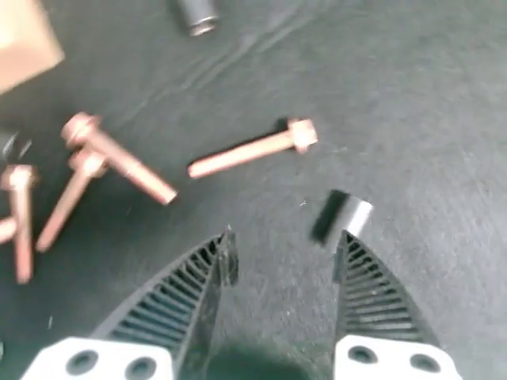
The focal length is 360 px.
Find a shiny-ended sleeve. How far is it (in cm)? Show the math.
Pixel: (339, 215)
Endpoints: (328, 245), (353, 196)
Apparent size = sqrt((353 - 328)**2 + (245 - 196)**2) = 55 px
Actual size ~ 3.1 cm
Depth = focal length * actual size / apparent size = 360 * 3.1 / 55 = 20.3 cm
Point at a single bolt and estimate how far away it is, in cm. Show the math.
Pixel: (253, 150)
Endpoints: (197, 160), (315, 131)
Apparent size = sqrt((315 - 197)**2 + (160 - 131)**2) = 122 px
Actual size ~ 7.4 cm
Depth = focal length * actual size / apparent size = 360 * 7.4 / 122 = 21.8 cm
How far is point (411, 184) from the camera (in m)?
0.21
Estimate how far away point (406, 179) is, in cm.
20.8
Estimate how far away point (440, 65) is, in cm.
20.1
